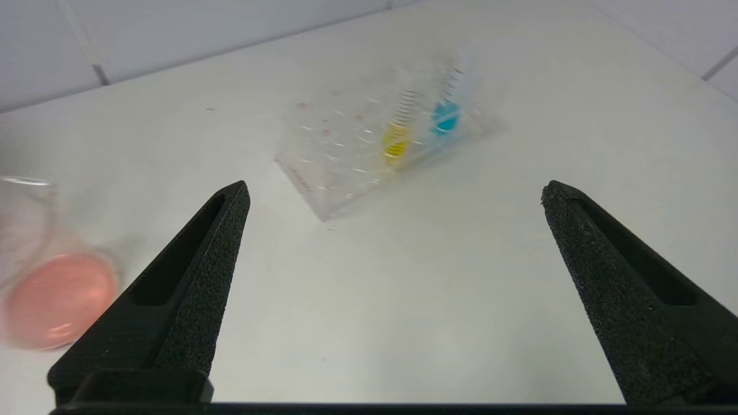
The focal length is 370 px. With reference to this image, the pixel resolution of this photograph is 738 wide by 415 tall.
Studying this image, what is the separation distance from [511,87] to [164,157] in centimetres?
45.3

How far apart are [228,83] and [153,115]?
0.089 meters

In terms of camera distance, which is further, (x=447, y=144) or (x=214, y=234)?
(x=447, y=144)

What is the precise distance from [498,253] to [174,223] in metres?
0.309

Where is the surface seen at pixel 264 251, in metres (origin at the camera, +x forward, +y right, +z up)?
(0.331, -0.090, -0.041)

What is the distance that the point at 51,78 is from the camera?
0.359 meters

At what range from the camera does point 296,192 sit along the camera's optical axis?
1.207 ft

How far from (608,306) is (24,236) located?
39.6cm

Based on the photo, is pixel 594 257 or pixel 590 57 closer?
pixel 594 257

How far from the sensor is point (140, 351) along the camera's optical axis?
6.3 cm

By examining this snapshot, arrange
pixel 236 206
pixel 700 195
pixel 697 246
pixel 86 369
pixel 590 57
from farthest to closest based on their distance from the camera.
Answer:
pixel 590 57
pixel 700 195
pixel 697 246
pixel 236 206
pixel 86 369

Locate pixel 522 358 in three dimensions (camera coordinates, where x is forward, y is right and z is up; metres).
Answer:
(0.323, 0.137, -0.134)

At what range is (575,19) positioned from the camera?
66.9 centimetres

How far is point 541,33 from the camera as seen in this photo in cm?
61.9

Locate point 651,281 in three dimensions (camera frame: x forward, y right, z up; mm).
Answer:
(81, 63, -17)

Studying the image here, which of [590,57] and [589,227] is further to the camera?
[590,57]

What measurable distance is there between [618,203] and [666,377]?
45.4 centimetres

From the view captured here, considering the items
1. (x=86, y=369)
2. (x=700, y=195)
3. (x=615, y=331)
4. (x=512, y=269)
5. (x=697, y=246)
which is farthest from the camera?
(x=700, y=195)

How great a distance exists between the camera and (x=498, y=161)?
44.4cm

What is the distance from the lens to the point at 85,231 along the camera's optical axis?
0.310m

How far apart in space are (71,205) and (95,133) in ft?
0.270

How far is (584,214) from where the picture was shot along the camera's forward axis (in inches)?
3.87

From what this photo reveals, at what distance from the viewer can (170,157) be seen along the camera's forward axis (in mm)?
363
